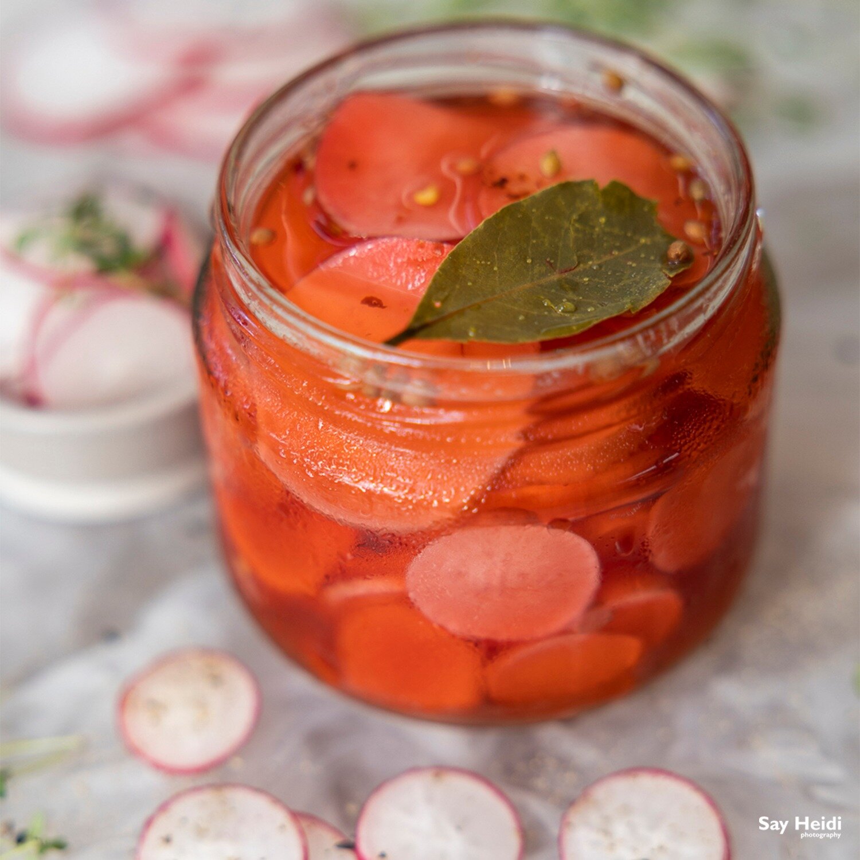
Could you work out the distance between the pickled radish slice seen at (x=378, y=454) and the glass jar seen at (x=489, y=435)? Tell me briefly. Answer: It's about 1.6 cm.
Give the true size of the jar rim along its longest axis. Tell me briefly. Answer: Roughly 7.7 cm at its longest.
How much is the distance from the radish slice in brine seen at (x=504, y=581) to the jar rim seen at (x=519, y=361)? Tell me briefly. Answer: It's about 3.5 cm.
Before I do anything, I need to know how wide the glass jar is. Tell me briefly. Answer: 8.3 cm wide.
